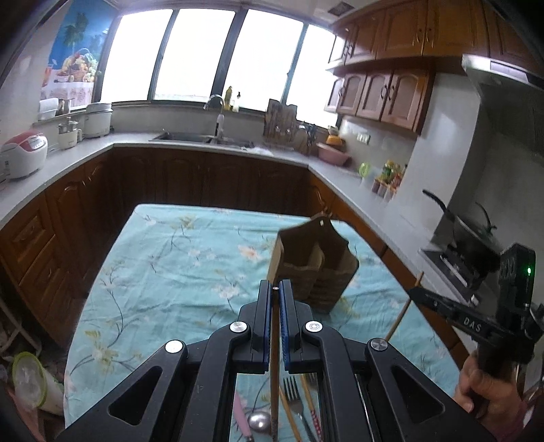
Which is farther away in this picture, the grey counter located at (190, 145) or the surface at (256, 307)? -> The grey counter located at (190, 145)
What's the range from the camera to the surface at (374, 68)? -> About 101.9 cm
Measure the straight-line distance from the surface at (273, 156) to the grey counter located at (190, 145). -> About 56.6 cm
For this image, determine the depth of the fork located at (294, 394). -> About 24.9 cm
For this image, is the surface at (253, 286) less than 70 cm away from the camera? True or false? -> True
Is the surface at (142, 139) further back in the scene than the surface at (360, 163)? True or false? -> False
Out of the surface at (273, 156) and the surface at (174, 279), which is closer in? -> The surface at (174, 279)
